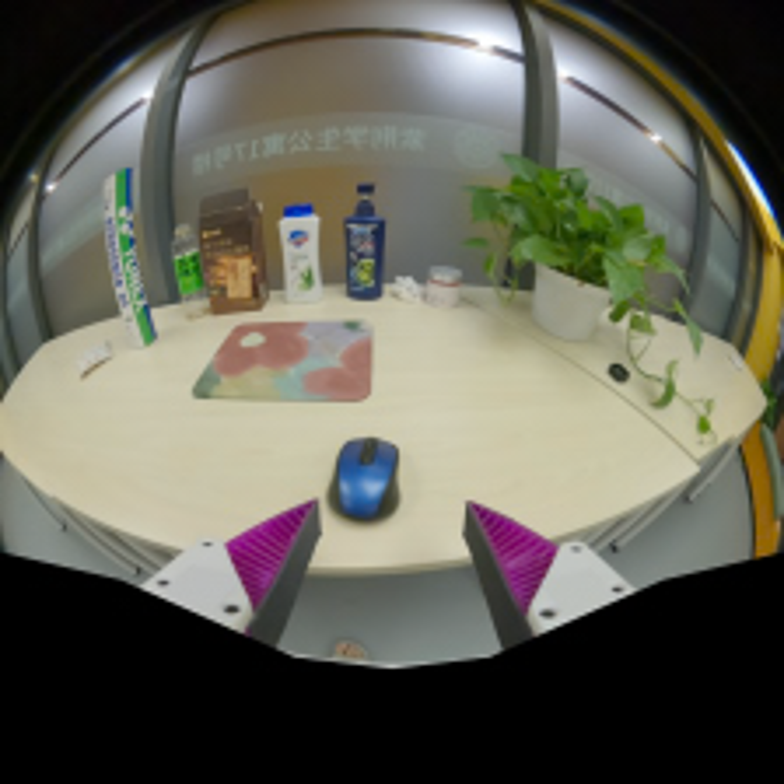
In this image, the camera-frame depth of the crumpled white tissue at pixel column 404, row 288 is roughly sixty centimetres.
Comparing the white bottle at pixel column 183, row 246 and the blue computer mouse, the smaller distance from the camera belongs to the blue computer mouse.
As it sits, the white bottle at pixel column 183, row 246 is nineteen centimetres tall.
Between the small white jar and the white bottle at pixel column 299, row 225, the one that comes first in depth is the white bottle.
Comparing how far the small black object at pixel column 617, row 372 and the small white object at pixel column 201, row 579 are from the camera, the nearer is the small white object.
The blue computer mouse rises four centimetres from the table.
